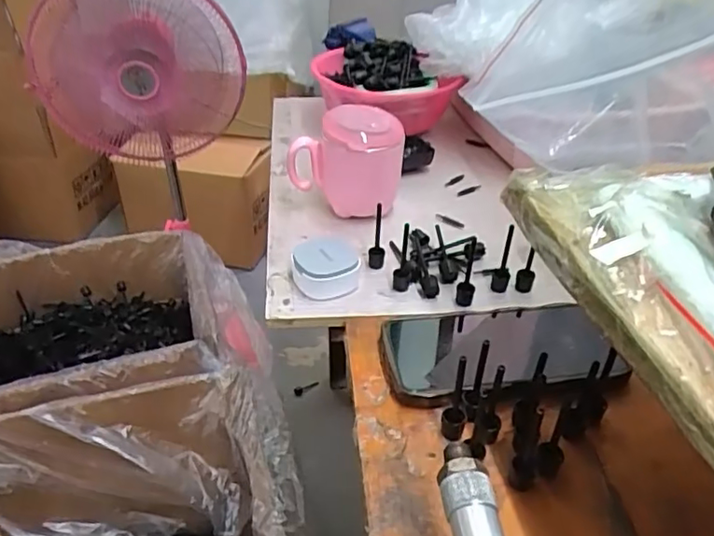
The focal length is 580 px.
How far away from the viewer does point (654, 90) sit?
553 millimetres

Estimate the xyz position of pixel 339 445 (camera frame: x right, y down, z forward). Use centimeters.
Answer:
(-3.9, 38.1, 124.9)

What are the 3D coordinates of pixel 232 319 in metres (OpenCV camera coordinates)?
(-0.233, 0.097, 1.080)

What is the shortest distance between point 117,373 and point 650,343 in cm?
69.9

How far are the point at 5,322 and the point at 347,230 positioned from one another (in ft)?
2.560

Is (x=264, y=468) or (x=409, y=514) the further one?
(x=264, y=468)

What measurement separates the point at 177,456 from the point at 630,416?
59.0 cm

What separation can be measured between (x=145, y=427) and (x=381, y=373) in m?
0.469

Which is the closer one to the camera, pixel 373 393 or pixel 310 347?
pixel 373 393

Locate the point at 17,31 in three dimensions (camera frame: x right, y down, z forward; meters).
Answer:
(-0.830, -0.578, 1.385)

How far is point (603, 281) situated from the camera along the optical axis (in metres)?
0.278

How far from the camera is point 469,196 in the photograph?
2.078ft

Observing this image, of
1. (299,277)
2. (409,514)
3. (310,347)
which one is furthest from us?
(310,347)

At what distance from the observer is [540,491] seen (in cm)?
34.9

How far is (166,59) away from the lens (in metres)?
0.940

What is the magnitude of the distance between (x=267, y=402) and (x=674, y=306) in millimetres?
551

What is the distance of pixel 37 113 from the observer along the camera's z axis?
1.557 meters

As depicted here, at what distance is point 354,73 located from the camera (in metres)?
0.707

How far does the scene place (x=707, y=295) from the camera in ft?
0.826

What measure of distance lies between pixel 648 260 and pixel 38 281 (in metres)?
0.988

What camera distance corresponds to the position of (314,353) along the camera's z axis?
1451 millimetres

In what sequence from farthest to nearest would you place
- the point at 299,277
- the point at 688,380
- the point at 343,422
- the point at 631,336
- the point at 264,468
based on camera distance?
the point at 343,422
the point at 264,468
the point at 299,277
the point at 631,336
the point at 688,380
